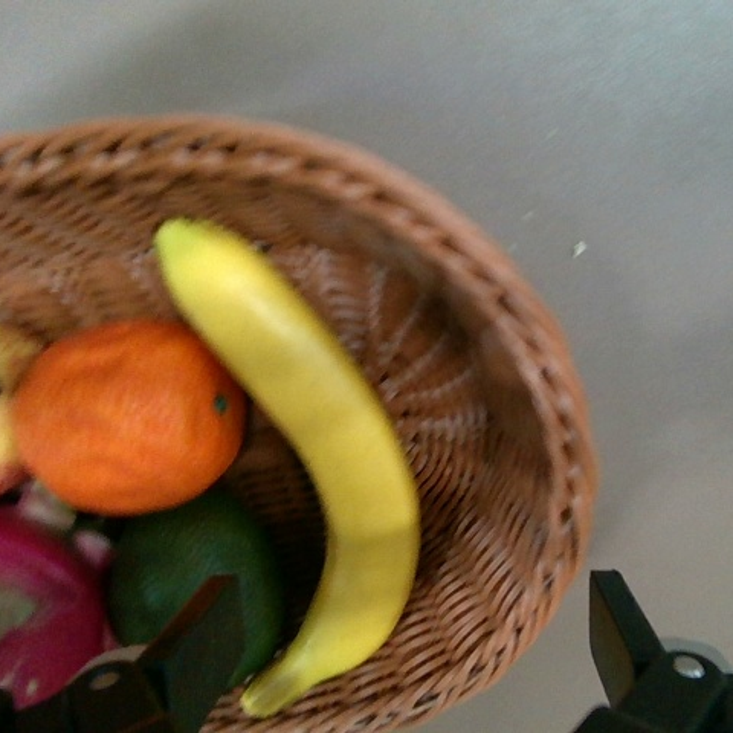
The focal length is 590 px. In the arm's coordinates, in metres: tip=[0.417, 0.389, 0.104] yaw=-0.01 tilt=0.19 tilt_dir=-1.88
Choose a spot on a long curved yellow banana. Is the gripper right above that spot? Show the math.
Long curved yellow banana: pixel (307, 443)
Where the gripper would land: (440, 440)
Gap right in the picture ≈ -0.045 m
Gap up in the picture ≈ 0.018 m
Picture right, in the arm's axes = (cos(yaw), sin(yaw)) = (cos(-0.01), sin(-0.01)) = (1.000, -0.010)
Picture up, in the arm's axes = (-sin(yaw), cos(yaw)) = (0.010, 1.000)
Move = gap right × picture right + gap up × picture up = -0.045 × (1.000, -0.010) + 0.018 × (0.010, 1.000) = (-0.045, 0.018) m
New position = tip + move = (0.417, 0.389) + (-0.045, 0.018) = (0.372, 0.407) m
Length of the move = √((-0.045)² + 0.018²) = 0.048 m
Lined up (within 0.02 m)? 0.048 ≥ 0.02, so no
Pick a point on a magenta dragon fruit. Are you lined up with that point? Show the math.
Magenta dragon fruit: pixel (17, 596)
Where the gripper would land: (440, 440)
Gap right in the picture ≈ -0.147 m
Gap up in the picture ≈ -0.031 m
Picture right, in the arm's axes = (cos(yaw), sin(yaw)) = (cos(-0.01), sin(-0.01)) = (1.000, -0.010)
Picture up, in the arm's axes = (-sin(yaw), cos(yaw)) = (0.010, 1.000)
Move = gap right × picture right + gap up × picture up = -0.147 × (1.000, -0.010) + (-0.031) × (0.010, 1.000) = (-0.147, -0.030) m
New position = tip + move = (0.417, 0.389) + (-0.147, -0.030) = (0.270, 0.359) m
Length of the move = √((-0.147)² + (-0.030)²) = 0.150 m
Lined up (within 0.02 m)? 0.150 ≥ 0.02, so no
